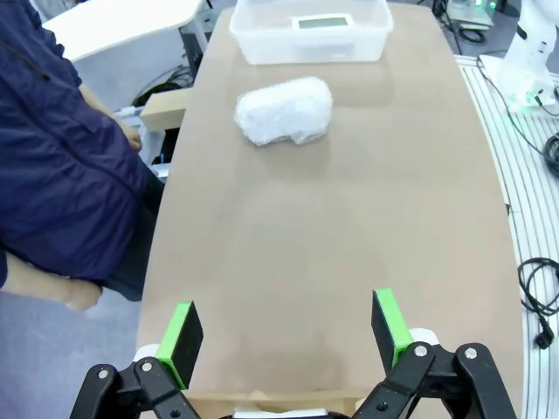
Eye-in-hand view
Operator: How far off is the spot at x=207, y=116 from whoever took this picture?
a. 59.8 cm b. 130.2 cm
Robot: a
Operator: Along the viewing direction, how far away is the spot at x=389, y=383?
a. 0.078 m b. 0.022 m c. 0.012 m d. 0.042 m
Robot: a
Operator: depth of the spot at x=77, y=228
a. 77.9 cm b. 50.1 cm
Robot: b
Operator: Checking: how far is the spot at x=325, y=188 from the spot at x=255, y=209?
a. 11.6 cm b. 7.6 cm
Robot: a
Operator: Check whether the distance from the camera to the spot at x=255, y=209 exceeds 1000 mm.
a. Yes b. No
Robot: b
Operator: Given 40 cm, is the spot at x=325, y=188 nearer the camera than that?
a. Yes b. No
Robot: b
